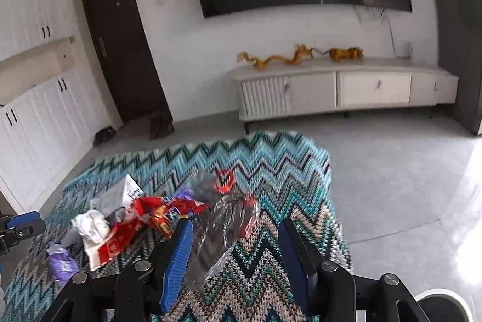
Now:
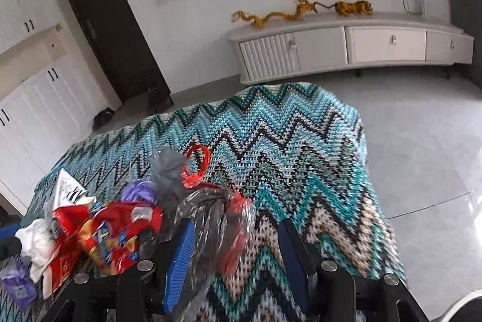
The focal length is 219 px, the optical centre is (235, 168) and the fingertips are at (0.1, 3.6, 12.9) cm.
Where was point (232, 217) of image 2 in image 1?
[248, 209]
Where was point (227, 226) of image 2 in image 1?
[245, 213]
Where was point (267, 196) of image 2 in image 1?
[266, 202]
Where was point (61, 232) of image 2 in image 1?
[122, 218]
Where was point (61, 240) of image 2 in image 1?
[117, 225]
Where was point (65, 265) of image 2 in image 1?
[113, 246]
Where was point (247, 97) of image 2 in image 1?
[253, 140]
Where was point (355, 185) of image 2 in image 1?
[318, 203]
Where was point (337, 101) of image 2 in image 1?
[314, 145]
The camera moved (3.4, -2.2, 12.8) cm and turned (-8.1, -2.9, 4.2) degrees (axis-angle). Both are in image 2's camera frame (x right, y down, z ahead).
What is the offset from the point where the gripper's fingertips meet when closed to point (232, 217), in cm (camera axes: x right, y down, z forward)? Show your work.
In image 1: (248, 209)
Lens distortion: small
Without the rotation = (248, 209) rotated by (8.1, 2.9, -4.2) degrees = (261, 176)
Disparity in y = 176 − 217 = -41 px
Pixels from centre = 176 − 168 = 8 px
Depth = (focal length × move down − pixels from centre × move ahead) / disparity = (219 × (-2.2) − 8 × 12.8) / (-41) = (-481.8 − 102.4) / (-41) = -584.2 / (-41) = 14.2 cm
Right of the camera = (x − centre x) × depth / focal length = (232 − 235) × 14.2 / 219 = -0.2 cm
Down from the camera = (y − centre y) × depth / focal length = (217 − 168) × 14.2 / 219 = 3.2 cm
Offset = (right, down, depth) − fingertips = (-0.2, 3.2, 14.2) − (0.1, 3.6, 12.9) = (-0.3, -0.4, 1.3) cm
Between the fingers? maybe
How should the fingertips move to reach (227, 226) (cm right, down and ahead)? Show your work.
In image 1: (245, 213)
Lens distortion: small
Without the rotation = (245, 213) rotated by (8.1, 2.9, -4.2) degrees = (258, 180)
Disparity in y = 180 − 226 = -46 px
Pixels from centre = 180 − 168 = 12 px
Depth = (focal length × move down − pixels from centre × move ahead) / disparity = (219 × (-2.2) − 12 × 12.8) / (-46) = (-481.8 − 153.6) / (-46) = -635.4 / (-46) = 13.8 cm
Right of the camera = (x − centre x) × depth / focal length = (227 − 235) × 13.8 / 219 = -0.5 cm
Down from the camera = (y − centre y) × depth / focal length = (226 − 168) × 13.8 / 219 = 3.7 cm
Offset = (right, down, depth) − fingertips = (-0.5, 3.7, 13.8) − (0.1, 3.6, 12.9) = (-0.6, 0.1, 0.9) cm
Between the fingers? maybe
